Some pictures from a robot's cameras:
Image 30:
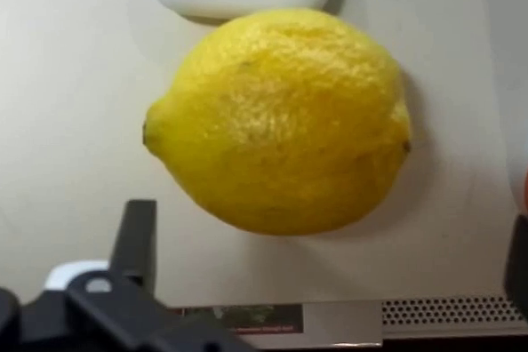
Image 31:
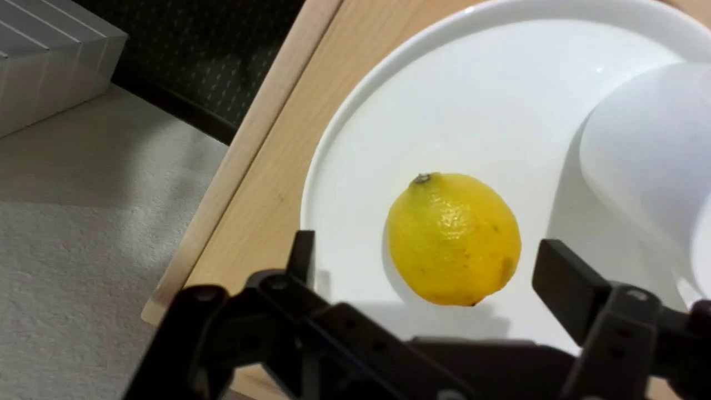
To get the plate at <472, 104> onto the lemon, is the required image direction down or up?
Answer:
Down.
